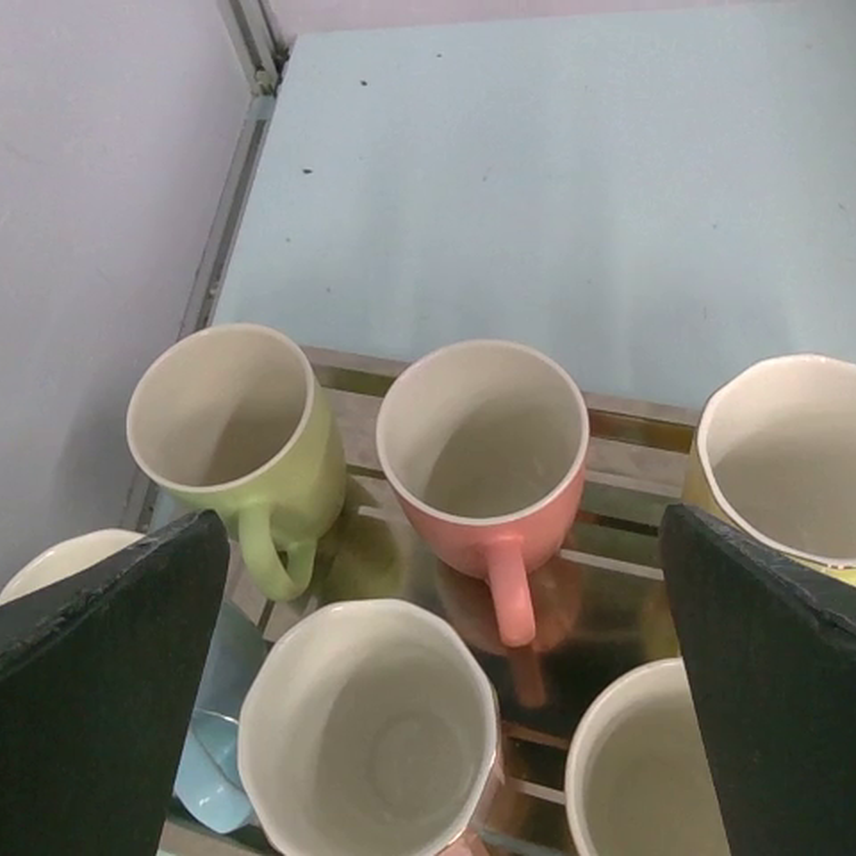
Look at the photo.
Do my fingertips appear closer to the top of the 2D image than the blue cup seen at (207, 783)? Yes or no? Yes
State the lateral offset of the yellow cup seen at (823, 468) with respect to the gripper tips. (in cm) 15.3 cm right
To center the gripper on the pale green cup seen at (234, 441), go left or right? Left
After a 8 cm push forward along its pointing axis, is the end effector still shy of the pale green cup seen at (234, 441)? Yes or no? Yes
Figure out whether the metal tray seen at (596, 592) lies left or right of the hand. Right
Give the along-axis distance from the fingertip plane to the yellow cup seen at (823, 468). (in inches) 4.1 in
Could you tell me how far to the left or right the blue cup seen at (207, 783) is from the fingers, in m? 0.076 m left
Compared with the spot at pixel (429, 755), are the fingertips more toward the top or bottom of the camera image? Top
